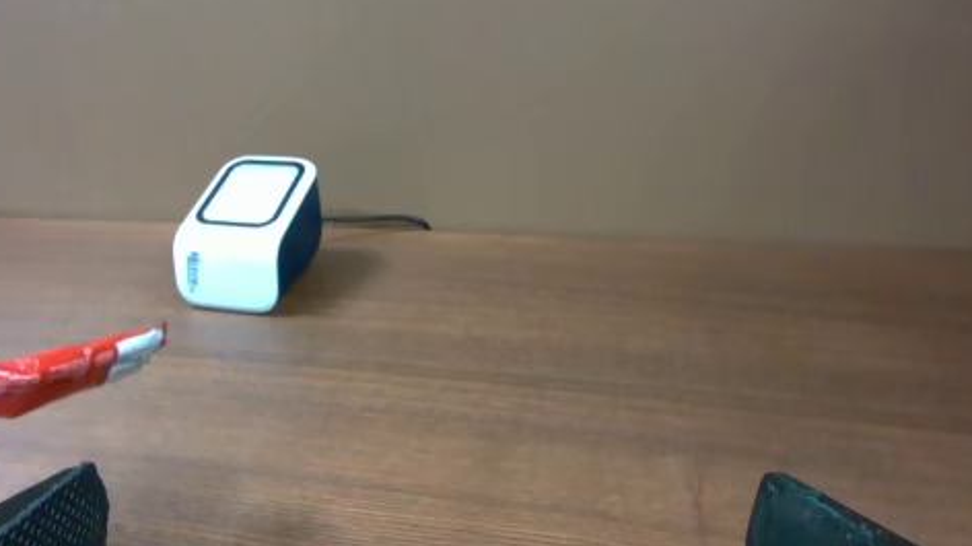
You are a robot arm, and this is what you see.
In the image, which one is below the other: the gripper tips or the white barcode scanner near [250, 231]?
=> In the image, the gripper tips are below the white barcode scanner near [250, 231].
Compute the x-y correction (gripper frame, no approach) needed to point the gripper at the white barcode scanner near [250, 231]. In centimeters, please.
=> You'd move 13.6 cm to the left and 11.9 cm down.
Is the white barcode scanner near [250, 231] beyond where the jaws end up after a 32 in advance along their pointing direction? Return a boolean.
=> false
